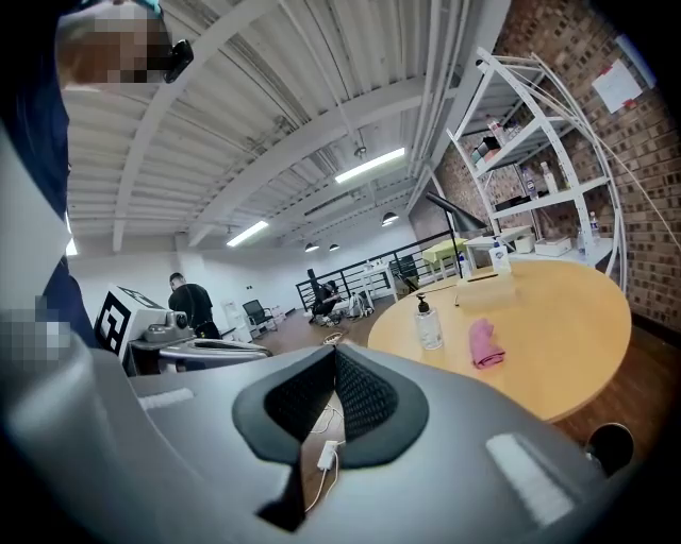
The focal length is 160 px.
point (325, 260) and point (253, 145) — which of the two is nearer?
point (253, 145)

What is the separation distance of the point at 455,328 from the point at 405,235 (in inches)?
176.08

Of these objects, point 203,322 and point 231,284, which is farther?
point 231,284

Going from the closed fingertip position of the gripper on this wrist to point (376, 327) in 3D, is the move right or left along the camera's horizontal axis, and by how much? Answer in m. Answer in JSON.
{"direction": "right", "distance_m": 0.171}

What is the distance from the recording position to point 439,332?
0.39 meters

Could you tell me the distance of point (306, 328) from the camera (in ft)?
10.06

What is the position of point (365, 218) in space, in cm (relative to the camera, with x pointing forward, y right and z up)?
(461.3, 78.5, 145.2)

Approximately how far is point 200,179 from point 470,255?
3.78 metres

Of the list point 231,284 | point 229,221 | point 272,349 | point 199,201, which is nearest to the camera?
point 199,201

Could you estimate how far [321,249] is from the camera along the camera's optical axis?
15.540 ft

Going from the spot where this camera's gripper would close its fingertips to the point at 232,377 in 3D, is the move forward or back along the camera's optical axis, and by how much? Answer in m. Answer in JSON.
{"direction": "back", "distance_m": 0.050}

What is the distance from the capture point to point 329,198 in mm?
3454

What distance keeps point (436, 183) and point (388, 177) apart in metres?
1.14

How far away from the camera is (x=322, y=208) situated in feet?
13.00

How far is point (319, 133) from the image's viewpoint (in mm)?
1505

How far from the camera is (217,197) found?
2.09 metres

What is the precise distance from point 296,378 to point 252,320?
4044 millimetres

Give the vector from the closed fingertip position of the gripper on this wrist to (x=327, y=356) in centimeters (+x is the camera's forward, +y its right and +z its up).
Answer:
(-1.2, 0.0, -0.4)

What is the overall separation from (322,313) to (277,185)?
2.63m

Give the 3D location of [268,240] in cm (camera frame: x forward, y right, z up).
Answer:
(482.6, -221.5, 84.7)

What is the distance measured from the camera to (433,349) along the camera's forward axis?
0.39m

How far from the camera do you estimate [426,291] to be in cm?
83.2

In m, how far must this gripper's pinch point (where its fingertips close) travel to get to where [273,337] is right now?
3.72

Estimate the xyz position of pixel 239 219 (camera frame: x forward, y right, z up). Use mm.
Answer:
(3201, -2208, 1074)

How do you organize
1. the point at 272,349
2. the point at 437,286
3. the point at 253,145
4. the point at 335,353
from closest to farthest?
the point at 335,353, the point at 437,286, the point at 253,145, the point at 272,349

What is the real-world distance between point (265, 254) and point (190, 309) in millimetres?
3865

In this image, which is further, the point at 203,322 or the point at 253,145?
the point at 253,145
